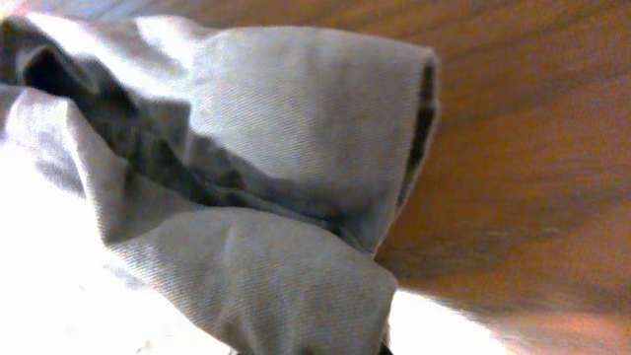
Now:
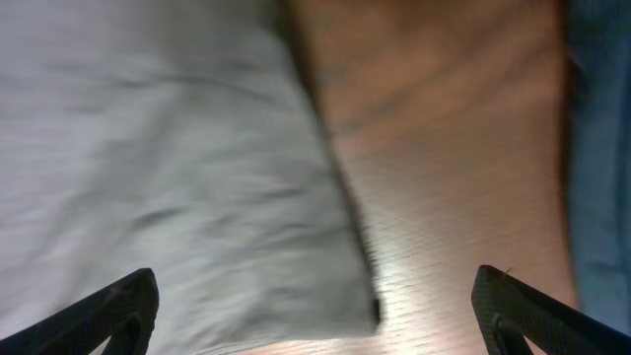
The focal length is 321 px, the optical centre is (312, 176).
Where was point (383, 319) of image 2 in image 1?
out of view
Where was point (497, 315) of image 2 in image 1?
on the gripper
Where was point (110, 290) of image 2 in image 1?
on the gripper
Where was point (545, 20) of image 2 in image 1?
out of view
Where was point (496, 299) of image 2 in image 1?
on the gripper
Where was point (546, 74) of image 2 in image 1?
out of view
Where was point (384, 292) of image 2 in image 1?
out of view
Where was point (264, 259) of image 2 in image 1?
out of view
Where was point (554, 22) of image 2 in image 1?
out of view
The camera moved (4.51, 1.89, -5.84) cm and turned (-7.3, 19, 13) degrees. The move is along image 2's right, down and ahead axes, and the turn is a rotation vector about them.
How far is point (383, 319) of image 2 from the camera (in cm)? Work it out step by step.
In image 1: out of view, so can't triangulate
Depth ≈ 19.5 cm
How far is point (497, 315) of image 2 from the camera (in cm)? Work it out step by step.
In image 1: it moves with the camera, so can't triangulate
Depth ≈ 8.2 cm
